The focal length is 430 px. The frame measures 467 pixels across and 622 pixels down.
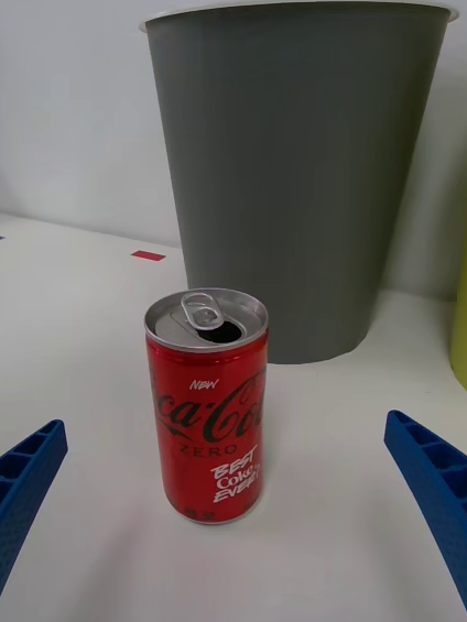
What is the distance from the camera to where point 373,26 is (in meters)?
0.211

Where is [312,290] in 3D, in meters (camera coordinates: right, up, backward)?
(0.054, 0.014, -0.296)

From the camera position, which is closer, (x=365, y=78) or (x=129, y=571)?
(x=129, y=571)

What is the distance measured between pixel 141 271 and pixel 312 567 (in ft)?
1.211

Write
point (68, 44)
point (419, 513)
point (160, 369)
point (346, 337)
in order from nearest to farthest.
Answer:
point (160, 369), point (419, 513), point (346, 337), point (68, 44)

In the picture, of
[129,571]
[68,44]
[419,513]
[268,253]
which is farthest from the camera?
[68,44]

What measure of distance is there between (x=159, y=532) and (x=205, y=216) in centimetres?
19.1

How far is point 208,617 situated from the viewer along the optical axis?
17.6 centimetres

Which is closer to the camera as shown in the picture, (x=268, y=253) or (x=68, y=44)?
(x=268, y=253)

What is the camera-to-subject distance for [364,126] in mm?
241

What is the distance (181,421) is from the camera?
0.586 feet

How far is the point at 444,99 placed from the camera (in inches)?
13.82

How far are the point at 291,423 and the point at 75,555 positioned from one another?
14.0cm

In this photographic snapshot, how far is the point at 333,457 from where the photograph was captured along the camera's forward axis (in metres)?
0.250

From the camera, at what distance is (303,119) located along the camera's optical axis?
0.234 metres

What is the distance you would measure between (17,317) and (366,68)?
1.154 feet

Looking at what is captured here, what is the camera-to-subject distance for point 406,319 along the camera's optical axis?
39.0 centimetres

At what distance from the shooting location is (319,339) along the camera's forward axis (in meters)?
0.321

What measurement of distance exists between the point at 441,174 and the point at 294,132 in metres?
0.205

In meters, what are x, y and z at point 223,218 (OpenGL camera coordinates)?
(-0.007, 0.061, -0.282)

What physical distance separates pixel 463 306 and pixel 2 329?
0.373 meters

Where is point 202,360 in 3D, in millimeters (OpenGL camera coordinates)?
(-12, -19, -162)

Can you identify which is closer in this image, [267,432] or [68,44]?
[267,432]
